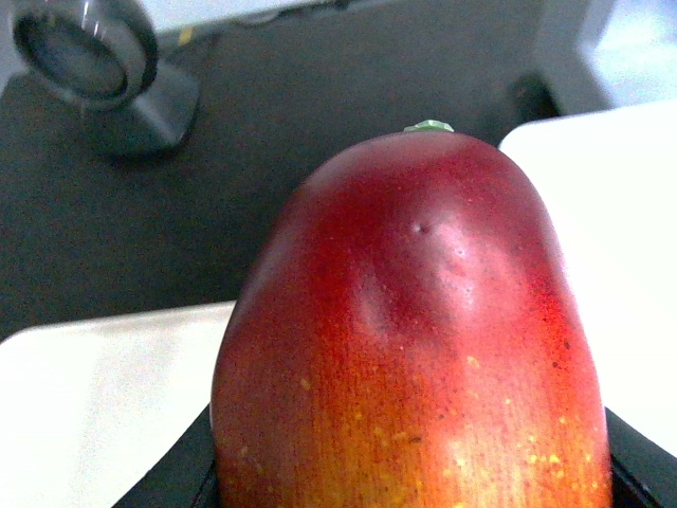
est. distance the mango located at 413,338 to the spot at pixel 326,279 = 1.6 centimeters
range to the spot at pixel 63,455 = 25.5 centimeters
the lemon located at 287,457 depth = lemon not found
